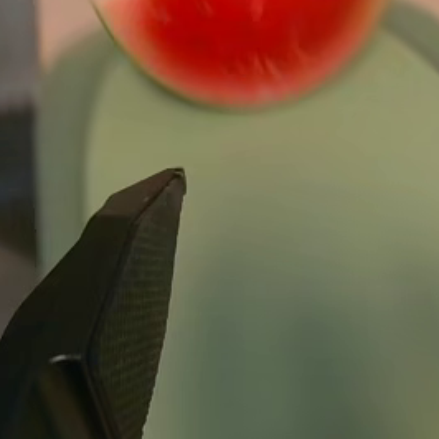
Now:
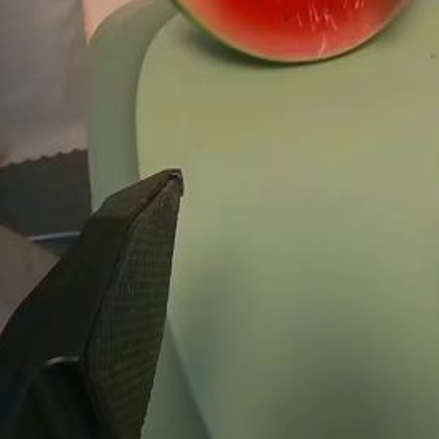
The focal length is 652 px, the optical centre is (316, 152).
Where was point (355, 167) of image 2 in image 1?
[290, 232]
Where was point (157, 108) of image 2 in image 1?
[105, 160]
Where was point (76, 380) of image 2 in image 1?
on the gripper
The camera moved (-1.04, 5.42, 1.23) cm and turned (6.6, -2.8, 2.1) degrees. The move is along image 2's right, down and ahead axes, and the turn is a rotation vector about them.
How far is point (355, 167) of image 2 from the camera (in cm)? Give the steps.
Match in image 1: (290, 232)
Lens distortion: small
With the camera's turn undone = (290, 232) rotated by (-6.6, 2.8, -2.1) degrees = (326, 310)
Disparity in y = 310 - 167 = 143 px
Pixels from centre = 310 - 152 = 158 px
Depth = (focal length * move down - pixels from centre * move ahead) / disparity = (652 * 5.42 - 158 * 1.23) / 143 = (3533.84 - 194.34) / 143 = 3339.5 / 143 = 23.4 cm
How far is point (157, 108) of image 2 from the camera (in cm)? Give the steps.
Match in image 1: (105, 160)
Lens distortion: small
With the camera's turn undone = (105, 160) rotated by (-6.6, 2.8, -2.1) degrees = (140, 242)
Disparity in y = 242 - 108 = 134 px
Pixels from centre = 242 - 152 = 90 px
Depth = (focal length * move down - pixels from centre * move ahead) / disparity = (652 * 5.42 - 90 * 1.23) / 134 = (3533.84 - 110.7) / 134 = 3423.14 / 134 = 25.5 cm
